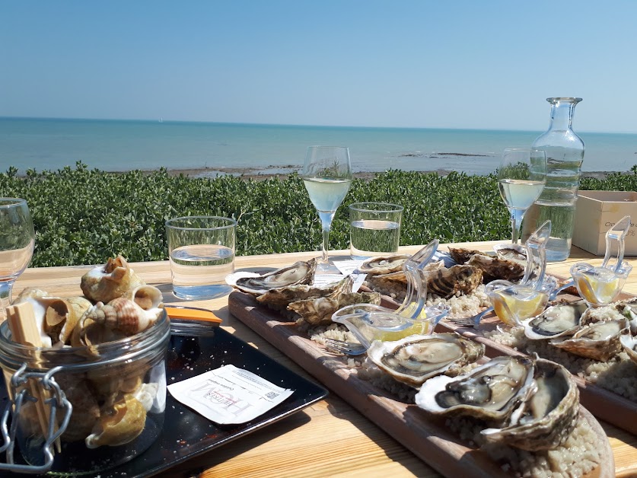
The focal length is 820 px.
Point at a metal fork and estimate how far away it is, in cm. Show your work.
Position in the image: (483, 313)
Endpoints: (453, 323), (573, 284)
Apparent size = sqrt((573 - 453)^2 + (323 - 284)^2) = 126 px
Actual size ≈ 13.1 cm
Depth = focal length * actual size / apparent size = 820 * 13.1 / 126 = 85.3 cm
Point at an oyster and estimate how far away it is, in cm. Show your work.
Position in the image: (479, 390)
Endpoints: (417, 403), (531, 379)
Apparent size = sqrt((531 - 417)^2 + (403 - 379)^2) = 116 px
Actual size ≈ 9.2 cm
Depth = focal length * actual size / apparent size = 820 * 9.2 / 116 = 65.0 cm
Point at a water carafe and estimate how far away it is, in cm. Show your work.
Position in the image: (558, 180)
Endpoints: (551, 260), (565, 97)
Apparent size = sqrt((565 - 551)^2 + (260 - 97)^2) = 164 px
Actual size ≈ 25.5 cm
Depth = focal length * actual size / apparent size = 820 * 25.5 / 164 = 127.5 cm
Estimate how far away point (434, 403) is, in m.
0.64
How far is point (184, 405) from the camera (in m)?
0.69
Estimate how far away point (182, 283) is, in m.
0.99
